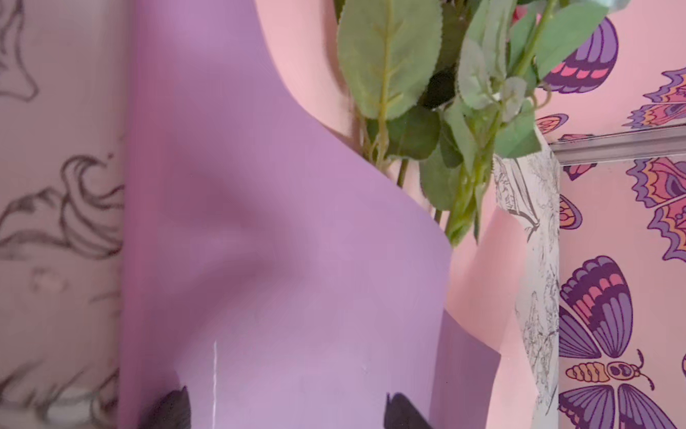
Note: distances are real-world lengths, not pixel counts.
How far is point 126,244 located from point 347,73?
0.101 metres

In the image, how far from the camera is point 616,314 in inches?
25.14

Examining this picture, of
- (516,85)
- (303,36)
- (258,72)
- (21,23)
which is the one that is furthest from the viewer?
(516,85)

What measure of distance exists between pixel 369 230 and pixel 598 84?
483 mm

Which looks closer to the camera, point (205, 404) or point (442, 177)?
point (205, 404)

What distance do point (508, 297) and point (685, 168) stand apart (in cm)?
44.5

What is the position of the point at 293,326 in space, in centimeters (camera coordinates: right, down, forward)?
(-2.0, 3.9, 12.8)

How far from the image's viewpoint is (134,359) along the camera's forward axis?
8.4 cm

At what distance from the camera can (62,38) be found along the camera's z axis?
2.88 inches

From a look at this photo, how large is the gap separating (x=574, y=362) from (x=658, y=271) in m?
0.181

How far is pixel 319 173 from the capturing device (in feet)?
0.454

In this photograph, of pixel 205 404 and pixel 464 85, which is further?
pixel 464 85

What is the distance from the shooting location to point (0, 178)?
0.063m

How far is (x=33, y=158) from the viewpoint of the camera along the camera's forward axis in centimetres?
6.8

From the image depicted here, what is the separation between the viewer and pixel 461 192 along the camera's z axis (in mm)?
182

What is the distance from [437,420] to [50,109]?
0.249m

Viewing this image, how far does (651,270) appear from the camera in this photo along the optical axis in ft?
2.050

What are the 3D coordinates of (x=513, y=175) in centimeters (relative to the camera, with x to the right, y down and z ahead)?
(18.1, -4.0, 41.5)

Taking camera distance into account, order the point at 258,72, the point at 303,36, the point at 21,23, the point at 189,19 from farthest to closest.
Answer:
the point at 303,36
the point at 258,72
the point at 189,19
the point at 21,23

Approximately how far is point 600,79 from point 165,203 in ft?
1.821

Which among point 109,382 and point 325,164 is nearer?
point 109,382

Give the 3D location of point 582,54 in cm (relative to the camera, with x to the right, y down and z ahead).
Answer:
(25.9, -16.6, 43.5)

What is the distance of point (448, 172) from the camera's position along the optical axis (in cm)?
17.7
